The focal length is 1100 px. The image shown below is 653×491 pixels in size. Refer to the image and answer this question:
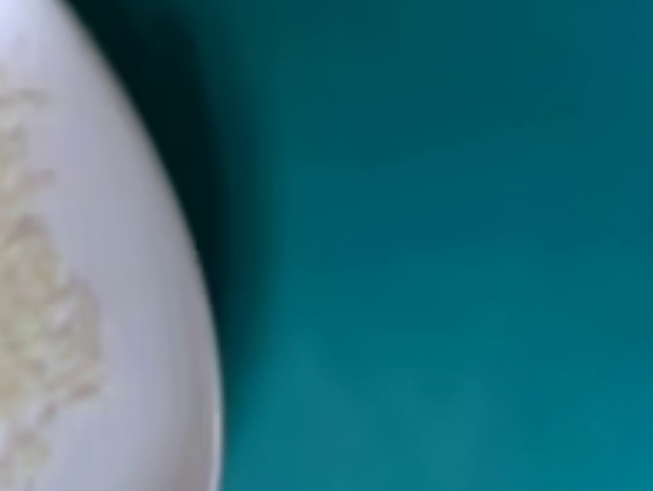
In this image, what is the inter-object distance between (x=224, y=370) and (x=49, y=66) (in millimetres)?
56

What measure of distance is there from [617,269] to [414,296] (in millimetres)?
30

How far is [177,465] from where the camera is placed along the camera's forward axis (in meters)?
0.168

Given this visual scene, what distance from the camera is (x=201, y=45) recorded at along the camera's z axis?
0.503 ft

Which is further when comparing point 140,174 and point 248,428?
point 248,428

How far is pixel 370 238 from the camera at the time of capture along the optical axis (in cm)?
16.3

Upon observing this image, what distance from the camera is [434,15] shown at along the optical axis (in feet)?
0.485

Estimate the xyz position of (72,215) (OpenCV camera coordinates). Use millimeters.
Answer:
(-35, -4, 154)

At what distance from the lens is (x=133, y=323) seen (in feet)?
0.527

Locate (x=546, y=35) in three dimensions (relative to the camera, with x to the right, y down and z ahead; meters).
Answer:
(0.030, -0.028, 0.147)

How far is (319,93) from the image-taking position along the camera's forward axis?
6.07 inches

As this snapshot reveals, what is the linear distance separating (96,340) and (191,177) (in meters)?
0.027

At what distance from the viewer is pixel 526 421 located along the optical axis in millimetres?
173

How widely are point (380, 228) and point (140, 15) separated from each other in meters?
0.046

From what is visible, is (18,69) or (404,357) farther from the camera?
(404,357)

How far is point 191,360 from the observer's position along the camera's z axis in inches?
6.36

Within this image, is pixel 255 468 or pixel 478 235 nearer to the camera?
pixel 478 235

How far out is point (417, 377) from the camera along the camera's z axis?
172 mm

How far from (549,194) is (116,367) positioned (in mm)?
68

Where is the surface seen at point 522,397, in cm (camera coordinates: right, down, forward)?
(3.1, 2.4, 17.1)
